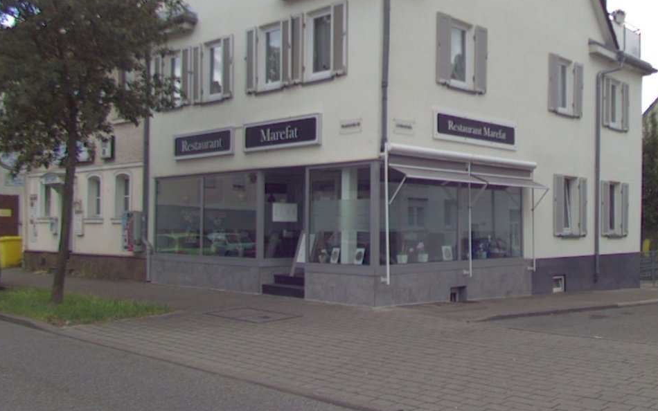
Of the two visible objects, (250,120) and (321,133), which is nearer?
(321,133)

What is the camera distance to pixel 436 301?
1326 cm

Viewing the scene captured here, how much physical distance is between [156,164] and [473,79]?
8471mm

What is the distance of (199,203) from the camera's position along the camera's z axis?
16.3 m

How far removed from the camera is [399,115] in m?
12.8

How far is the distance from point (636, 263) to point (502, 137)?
7861 millimetres

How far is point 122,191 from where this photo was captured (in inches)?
786

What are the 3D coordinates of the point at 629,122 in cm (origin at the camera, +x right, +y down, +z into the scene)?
(884, -238, 1949)

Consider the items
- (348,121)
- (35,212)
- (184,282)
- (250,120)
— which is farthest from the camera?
(35,212)

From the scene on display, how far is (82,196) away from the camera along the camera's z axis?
69.6 feet

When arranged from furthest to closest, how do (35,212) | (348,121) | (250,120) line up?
(35,212) → (250,120) → (348,121)

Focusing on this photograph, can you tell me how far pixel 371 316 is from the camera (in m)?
11.4

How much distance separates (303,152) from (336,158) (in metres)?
0.98

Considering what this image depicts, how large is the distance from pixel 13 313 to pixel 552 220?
11.6m

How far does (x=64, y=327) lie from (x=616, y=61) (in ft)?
50.2

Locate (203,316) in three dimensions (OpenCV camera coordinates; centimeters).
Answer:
(-207, 182, 1200)

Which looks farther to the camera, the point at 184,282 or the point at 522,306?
the point at 184,282

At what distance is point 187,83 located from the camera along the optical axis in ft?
56.0

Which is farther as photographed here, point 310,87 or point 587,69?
point 587,69

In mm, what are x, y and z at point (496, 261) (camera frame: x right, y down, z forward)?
(3668, 1176, 14738)

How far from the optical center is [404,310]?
12.1 metres

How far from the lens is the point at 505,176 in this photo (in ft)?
48.6

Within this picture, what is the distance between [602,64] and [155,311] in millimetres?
13310
